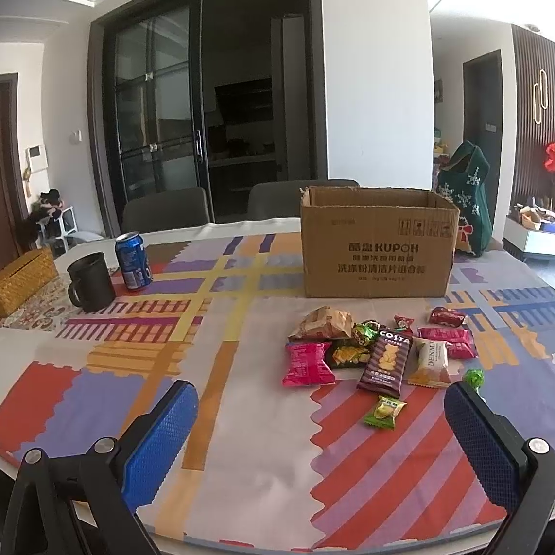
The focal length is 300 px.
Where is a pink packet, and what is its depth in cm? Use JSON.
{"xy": [305, 364], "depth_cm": 31.2}
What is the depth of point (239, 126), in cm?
329.3
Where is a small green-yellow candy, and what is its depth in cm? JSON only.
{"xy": [386, 411], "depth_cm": 26.4}
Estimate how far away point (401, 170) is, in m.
1.519
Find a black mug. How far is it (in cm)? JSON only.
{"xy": [91, 282], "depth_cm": 44.1}
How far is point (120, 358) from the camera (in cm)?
34.9
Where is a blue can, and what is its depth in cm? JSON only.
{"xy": [132, 260], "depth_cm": 49.3}
